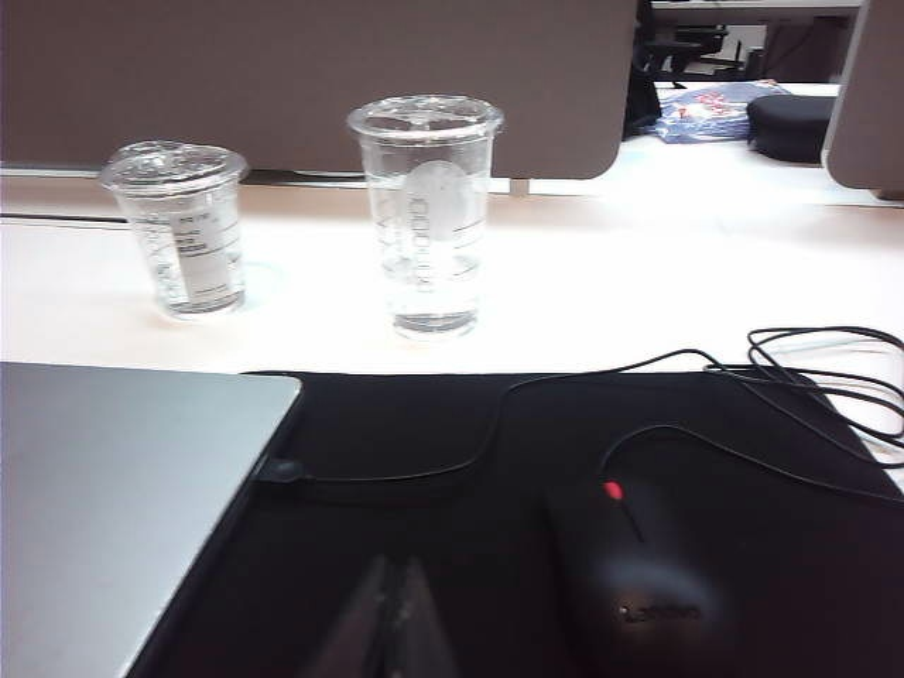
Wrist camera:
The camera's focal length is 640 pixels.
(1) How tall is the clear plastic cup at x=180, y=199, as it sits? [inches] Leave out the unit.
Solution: 4.5
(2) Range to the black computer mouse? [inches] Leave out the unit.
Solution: 9.0
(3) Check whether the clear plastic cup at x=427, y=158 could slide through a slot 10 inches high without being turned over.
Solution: Yes.
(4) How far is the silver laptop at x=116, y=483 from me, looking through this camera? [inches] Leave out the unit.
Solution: 11.6
